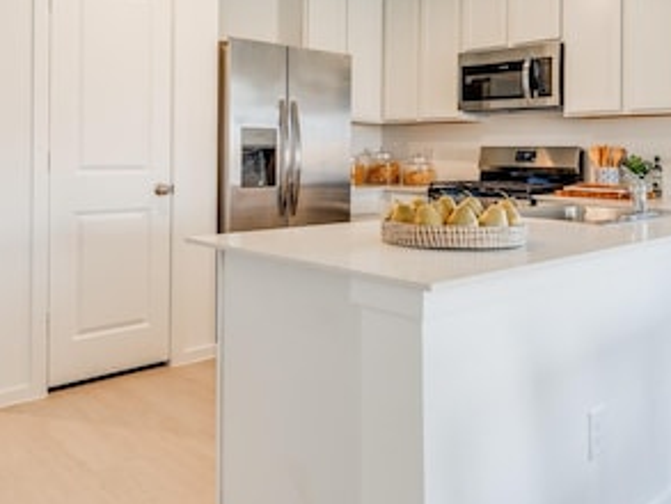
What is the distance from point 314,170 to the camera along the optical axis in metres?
4.04

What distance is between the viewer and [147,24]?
10.9 ft

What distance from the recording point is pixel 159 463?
2.54 meters

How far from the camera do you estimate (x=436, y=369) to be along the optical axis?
1.35 metres

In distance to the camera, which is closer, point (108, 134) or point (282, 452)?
point (282, 452)

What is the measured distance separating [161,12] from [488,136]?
2.51 metres

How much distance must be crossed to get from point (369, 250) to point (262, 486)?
669 millimetres

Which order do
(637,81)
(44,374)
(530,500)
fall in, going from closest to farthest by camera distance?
(530,500)
(44,374)
(637,81)

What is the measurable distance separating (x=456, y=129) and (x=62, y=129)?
295cm

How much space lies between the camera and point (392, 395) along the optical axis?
1372 millimetres

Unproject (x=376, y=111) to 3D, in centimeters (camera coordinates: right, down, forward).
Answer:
(31, -108, 510)

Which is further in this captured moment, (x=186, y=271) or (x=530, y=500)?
(x=186, y=271)

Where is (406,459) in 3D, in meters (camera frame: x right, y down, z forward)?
(0.13, 0.39, 1.37)

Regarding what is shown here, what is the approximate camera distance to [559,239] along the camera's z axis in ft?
6.15

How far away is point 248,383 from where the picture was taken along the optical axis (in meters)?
1.82

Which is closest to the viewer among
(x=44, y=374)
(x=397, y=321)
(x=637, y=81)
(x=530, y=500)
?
(x=397, y=321)

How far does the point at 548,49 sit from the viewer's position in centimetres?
411

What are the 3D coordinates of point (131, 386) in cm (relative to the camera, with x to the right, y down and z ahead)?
(-97, 62, 335)

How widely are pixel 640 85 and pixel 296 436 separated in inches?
122

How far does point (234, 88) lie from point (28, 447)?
1.96 metres

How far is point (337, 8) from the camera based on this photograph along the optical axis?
472 cm

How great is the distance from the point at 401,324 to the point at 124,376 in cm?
248

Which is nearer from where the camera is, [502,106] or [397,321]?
[397,321]
